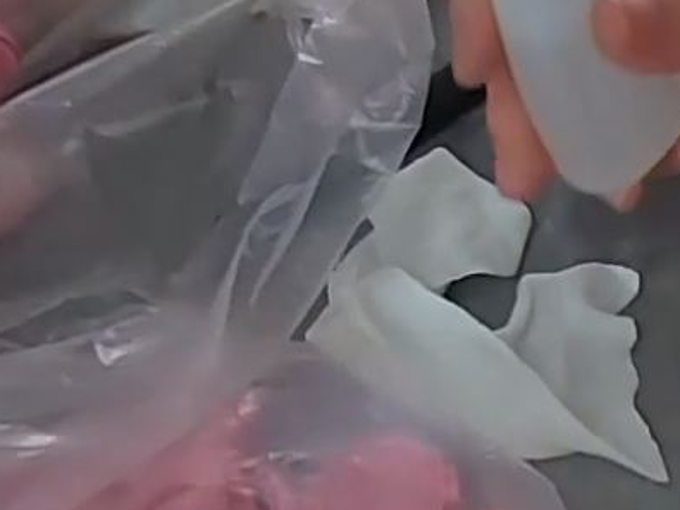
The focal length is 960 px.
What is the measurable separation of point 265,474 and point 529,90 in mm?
98

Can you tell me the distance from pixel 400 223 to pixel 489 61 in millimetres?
65

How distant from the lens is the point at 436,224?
249 mm

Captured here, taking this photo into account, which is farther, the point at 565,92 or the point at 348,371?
the point at 348,371

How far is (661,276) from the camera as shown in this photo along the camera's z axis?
0.235 metres

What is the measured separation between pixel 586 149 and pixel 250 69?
0.145m

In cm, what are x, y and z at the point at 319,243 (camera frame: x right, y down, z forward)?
(-0.3, -0.3, 24.4)

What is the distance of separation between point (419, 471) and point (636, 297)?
69 mm

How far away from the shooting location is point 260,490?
215mm

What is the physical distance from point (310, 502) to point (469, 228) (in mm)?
77

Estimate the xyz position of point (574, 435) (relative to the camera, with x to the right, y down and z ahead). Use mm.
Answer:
(51, 40, 209)

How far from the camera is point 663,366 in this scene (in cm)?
22.6

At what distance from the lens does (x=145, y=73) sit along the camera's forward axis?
0.307 metres

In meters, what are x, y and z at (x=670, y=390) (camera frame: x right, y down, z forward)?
(0.078, 0.033, 0.222)

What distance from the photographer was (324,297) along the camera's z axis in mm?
239

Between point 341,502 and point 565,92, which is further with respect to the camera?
point 341,502

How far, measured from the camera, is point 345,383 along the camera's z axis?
9.03 inches

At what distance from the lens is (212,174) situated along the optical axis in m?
0.298

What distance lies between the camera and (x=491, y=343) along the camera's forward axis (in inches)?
8.74
